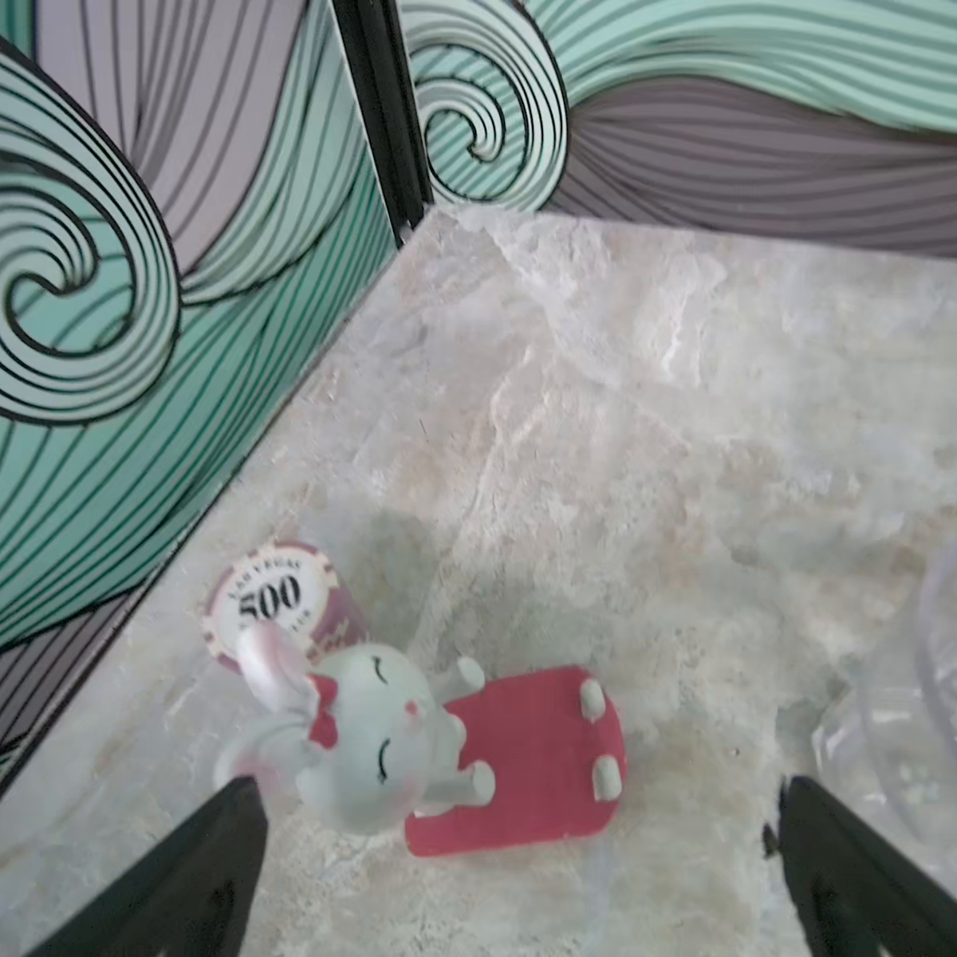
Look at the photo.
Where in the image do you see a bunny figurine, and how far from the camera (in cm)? column 377, row 746, 12.6 cm
